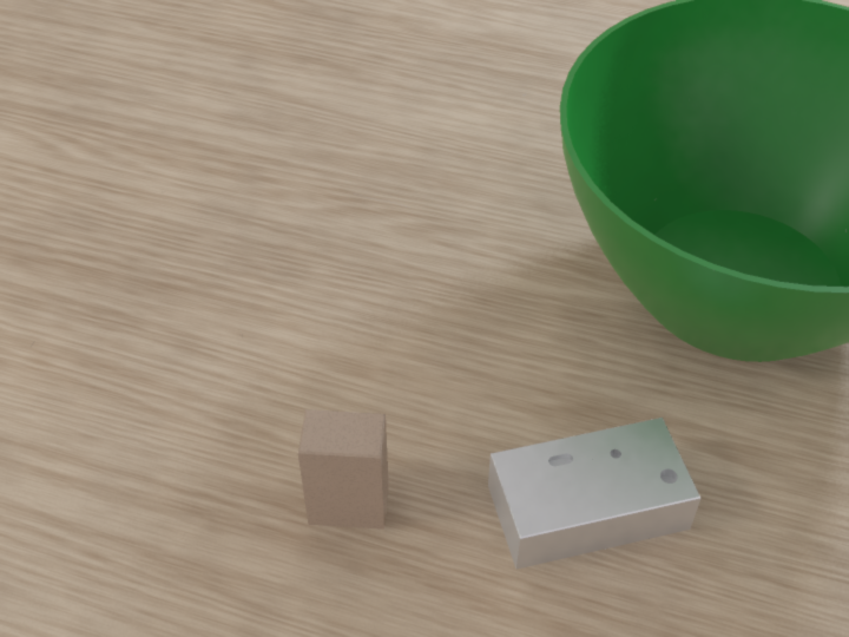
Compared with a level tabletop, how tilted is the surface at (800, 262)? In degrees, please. 0
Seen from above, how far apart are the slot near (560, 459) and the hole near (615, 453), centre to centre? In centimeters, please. 2
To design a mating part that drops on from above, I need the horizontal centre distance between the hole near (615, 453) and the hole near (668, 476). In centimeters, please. 2
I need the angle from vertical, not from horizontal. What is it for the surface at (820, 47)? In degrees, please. 17
